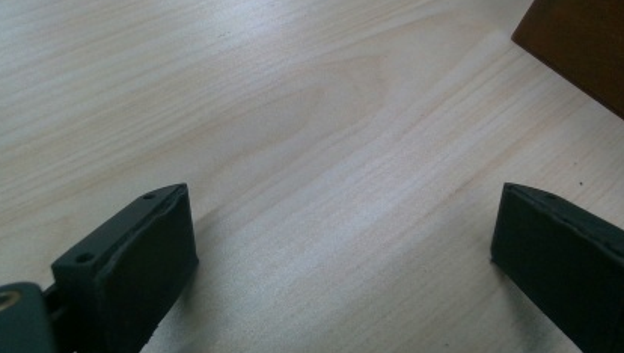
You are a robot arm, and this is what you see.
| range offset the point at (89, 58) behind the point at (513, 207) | 5.9 cm |
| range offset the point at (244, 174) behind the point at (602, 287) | 5.4 cm |
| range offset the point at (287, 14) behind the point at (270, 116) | 2.7 cm |
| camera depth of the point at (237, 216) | 10.7 cm |
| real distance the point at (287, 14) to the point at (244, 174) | 8.5 cm |
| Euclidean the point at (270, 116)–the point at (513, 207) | 8.5 cm |
